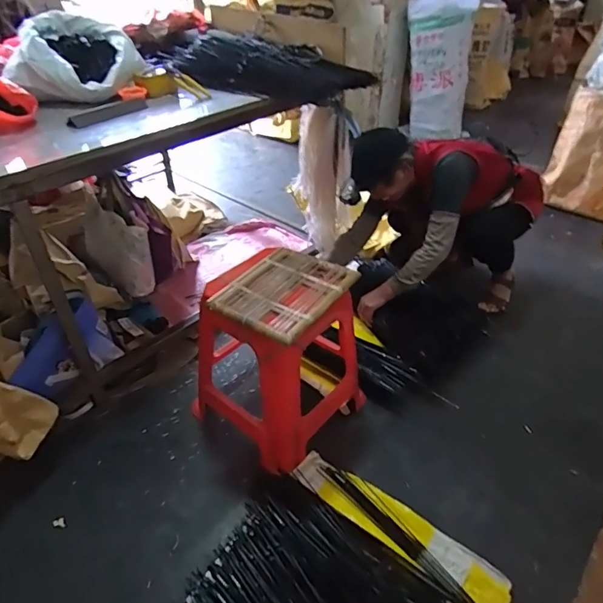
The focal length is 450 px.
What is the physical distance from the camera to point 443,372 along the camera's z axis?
1.41 meters

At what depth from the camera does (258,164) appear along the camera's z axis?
259.8 cm

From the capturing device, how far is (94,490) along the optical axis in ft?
3.81

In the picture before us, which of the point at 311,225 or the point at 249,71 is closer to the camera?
the point at 249,71

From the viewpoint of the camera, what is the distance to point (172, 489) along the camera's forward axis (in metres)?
1.19

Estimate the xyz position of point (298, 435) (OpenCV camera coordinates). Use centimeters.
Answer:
(-0.8, 34.2, 115.7)

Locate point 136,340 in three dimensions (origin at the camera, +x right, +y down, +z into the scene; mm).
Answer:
(-509, 119, 1406)

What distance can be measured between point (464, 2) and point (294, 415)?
7.921 feet

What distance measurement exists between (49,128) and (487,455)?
136.5 cm

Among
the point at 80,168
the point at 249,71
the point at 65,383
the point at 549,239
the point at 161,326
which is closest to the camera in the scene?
the point at 80,168

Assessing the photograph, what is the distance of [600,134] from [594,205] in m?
0.30

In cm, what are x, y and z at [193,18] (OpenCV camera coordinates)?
(-39.5, -103.8, 166.9)

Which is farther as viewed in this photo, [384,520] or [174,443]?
[174,443]

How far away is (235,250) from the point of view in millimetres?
2011

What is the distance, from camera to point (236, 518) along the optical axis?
42.98 inches

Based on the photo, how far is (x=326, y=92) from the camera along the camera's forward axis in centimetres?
133.4

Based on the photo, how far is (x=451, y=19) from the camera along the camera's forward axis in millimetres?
2422

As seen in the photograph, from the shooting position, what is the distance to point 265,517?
1.05 m

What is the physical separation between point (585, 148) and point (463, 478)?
5.330 ft

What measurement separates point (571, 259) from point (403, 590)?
1.49 metres

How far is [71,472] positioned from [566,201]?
2.25 meters

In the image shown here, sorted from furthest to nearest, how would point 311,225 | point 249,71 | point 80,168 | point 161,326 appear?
point 311,225 → point 161,326 → point 249,71 → point 80,168

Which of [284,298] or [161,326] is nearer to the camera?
[284,298]
